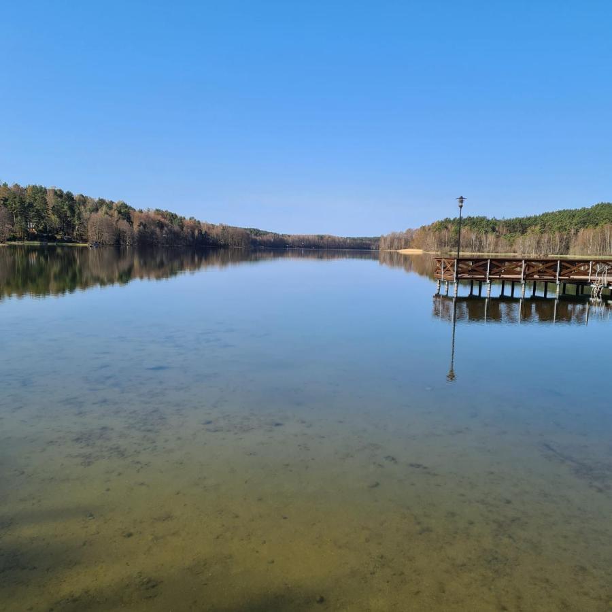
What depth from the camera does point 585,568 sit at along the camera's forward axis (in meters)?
4.76

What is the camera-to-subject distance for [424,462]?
7.01 metres

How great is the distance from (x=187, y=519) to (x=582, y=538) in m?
4.71

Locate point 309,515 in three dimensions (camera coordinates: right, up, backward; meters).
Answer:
(0.05, -2.63, -5.60)

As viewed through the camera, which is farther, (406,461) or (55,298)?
(55,298)

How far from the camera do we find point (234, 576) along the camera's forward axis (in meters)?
4.55

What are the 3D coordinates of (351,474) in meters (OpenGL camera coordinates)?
(0.68, -2.50, -6.62)

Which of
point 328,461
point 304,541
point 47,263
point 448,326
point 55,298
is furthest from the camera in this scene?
point 47,263

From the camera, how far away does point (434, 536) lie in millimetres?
5238

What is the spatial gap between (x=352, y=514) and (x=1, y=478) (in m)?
4.97

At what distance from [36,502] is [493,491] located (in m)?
6.14

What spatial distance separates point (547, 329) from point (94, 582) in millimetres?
18873

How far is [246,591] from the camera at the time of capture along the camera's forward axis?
434 cm

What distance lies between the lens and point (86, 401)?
9406 mm

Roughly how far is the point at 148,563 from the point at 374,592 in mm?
2362

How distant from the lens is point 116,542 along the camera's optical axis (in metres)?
5.02

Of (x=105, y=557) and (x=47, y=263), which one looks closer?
(x=105, y=557)

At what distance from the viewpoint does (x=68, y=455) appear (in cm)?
706

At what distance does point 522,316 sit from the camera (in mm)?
21781

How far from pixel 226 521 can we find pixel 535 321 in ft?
62.8

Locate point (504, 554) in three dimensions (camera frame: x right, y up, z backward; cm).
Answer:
(220, -276, -496)

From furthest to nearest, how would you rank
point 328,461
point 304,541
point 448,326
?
point 448,326
point 328,461
point 304,541
